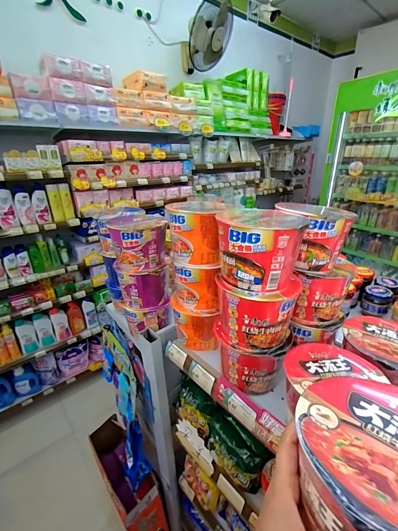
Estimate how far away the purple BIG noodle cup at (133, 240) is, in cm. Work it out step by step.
Opposite edges: (106, 226), (167, 226)
Actual size ≈ 15.0 cm
Size in pixels = 167 − 106 = 61 px
Focal length ≈ 260 px
Distance from the camera = focal length × actual size / size in pixels = 260 × 15.0 / 61 = 63.9 cm
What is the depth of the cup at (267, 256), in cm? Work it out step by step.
Opposite edges: (216, 223), (308, 223)
Actual size ≈ 15.3 cm
Size in pixels = 308 − 216 = 92 px
Distance from the camera = focal length × actual size / size in pixels = 260 × 15.3 / 92 = 43.2 cm
